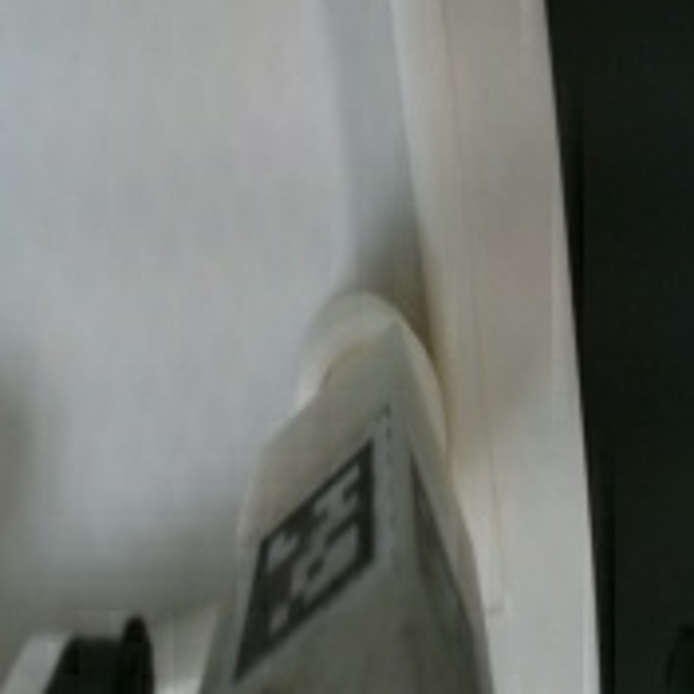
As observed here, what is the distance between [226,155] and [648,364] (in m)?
0.113

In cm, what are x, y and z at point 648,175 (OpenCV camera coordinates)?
(7.8, -2.5, 15.8)

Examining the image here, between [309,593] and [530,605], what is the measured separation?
7.7 cm

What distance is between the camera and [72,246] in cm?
14.9

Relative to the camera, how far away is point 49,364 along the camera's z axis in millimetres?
151

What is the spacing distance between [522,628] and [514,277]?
45 millimetres

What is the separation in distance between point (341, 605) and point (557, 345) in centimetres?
7.7

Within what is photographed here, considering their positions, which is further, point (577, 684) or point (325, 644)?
point (577, 684)

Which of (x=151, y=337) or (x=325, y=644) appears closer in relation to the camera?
(x=325, y=644)

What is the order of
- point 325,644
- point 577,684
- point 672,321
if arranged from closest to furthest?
1. point 325,644
2. point 577,684
3. point 672,321

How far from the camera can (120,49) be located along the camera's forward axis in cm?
14.6

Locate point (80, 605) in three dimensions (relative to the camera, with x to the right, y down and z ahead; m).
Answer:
(-0.065, 0.036, 0.156)

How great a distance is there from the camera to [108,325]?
15.1cm

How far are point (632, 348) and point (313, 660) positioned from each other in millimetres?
123

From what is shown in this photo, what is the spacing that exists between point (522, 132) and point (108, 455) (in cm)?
10.5

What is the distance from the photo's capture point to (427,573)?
3.01 inches

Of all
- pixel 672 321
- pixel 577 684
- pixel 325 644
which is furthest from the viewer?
pixel 672 321

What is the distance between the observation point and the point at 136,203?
0.489 feet

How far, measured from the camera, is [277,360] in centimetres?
15.4

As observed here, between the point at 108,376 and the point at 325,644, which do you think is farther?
the point at 108,376

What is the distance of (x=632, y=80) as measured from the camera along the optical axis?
6.15 inches

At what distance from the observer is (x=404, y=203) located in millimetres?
153

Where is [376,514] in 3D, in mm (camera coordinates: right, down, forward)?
(4, 12, 80)
